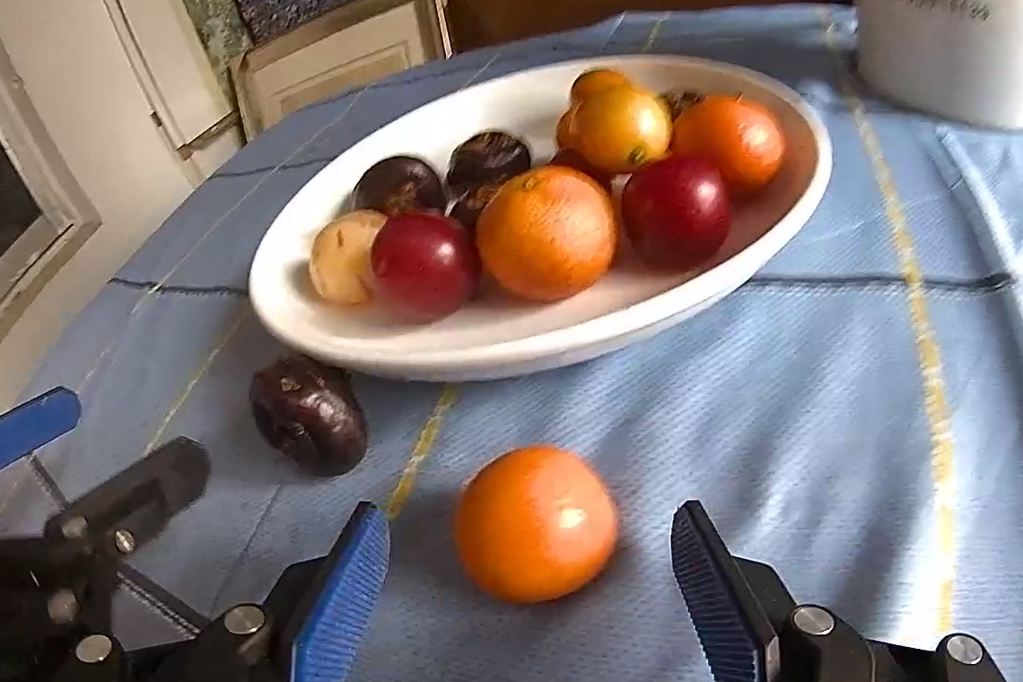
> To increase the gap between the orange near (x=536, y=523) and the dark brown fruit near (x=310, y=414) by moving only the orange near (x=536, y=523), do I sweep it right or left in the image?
Right
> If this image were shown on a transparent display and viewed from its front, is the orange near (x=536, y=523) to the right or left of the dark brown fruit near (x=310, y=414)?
Right
